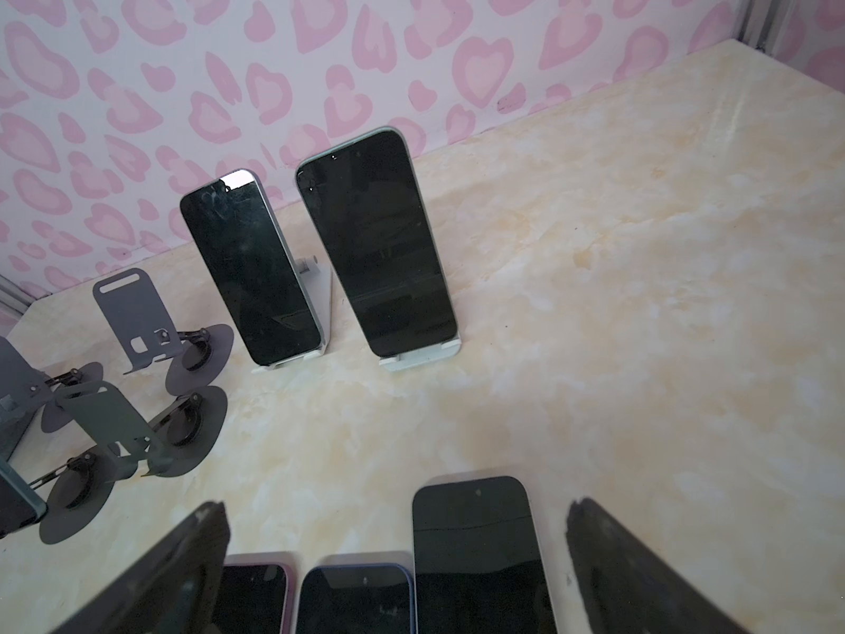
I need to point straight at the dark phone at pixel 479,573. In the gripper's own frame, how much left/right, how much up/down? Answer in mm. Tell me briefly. Shift 46 mm right and 112 mm down.
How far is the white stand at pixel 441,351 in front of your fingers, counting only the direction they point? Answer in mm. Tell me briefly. 176 mm ahead.
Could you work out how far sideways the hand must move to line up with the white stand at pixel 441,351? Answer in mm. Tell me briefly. Estimate: 36 mm right.
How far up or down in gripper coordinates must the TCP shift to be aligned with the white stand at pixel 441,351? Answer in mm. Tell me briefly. Move the gripper 57 mm down.
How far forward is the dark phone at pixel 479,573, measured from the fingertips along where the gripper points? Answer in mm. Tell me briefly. 52 mm in the pointing direction.
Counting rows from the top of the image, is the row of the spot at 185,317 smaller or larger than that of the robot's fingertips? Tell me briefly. The row number is smaller for the spot at 185,317.
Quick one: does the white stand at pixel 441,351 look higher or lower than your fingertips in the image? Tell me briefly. In the image, the white stand at pixel 441,351 appears higher than the fingertips.
